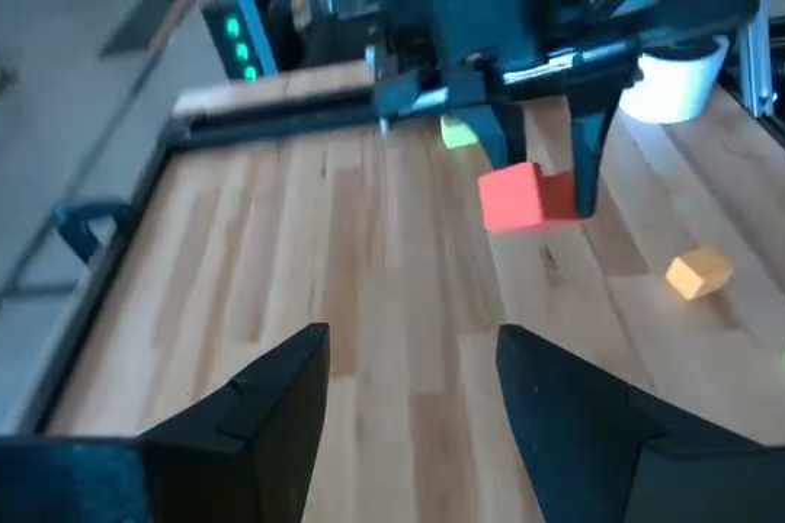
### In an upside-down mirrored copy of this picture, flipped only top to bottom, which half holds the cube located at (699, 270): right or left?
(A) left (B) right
(B)

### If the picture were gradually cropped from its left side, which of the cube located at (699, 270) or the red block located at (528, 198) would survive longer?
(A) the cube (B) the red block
(A)

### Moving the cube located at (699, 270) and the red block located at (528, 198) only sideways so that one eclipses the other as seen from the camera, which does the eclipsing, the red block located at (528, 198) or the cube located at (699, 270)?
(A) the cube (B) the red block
(B)

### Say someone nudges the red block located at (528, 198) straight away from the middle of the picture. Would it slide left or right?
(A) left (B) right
(B)

